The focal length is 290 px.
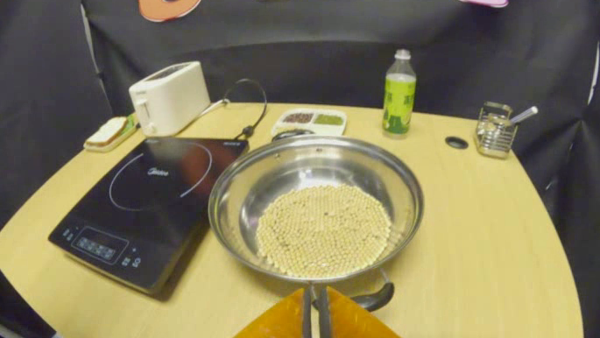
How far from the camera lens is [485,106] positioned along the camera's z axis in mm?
520

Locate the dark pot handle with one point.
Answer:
(375, 297)

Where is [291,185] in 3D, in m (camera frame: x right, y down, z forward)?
(-0.014, 0.029, 0.447)

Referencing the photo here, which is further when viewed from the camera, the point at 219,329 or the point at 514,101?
the point at 514,101

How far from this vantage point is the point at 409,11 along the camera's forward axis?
24.99 inches

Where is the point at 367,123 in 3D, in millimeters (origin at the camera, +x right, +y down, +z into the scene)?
(162, -125, 660)

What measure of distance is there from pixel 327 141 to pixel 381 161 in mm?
97

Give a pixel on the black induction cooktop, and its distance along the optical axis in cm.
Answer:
[143, 208], 37.8 cm

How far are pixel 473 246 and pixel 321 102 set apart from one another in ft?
2.253

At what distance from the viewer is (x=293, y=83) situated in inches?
33.97

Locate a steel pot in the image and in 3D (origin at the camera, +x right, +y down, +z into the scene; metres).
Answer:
(317,208), at (0.026, 0.067, 0.414)

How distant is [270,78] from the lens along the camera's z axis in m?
0.864

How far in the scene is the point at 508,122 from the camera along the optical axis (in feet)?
1.485

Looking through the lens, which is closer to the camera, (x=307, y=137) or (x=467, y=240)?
(x=467, y=240)

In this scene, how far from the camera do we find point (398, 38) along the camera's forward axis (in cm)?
69.7

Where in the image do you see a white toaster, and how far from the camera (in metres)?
(167, 96), 0.624 metres

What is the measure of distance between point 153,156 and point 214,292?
1.097 feet

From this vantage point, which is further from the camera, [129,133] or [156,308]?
[129,133]

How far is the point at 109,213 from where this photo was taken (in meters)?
0.369

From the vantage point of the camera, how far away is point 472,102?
0.743m

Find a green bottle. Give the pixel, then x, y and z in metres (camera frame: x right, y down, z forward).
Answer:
(398,93), at (0.196, -0.175, 0.523)

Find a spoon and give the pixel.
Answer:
(525, 114)

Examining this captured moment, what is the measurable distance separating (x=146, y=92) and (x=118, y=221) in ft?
1.286
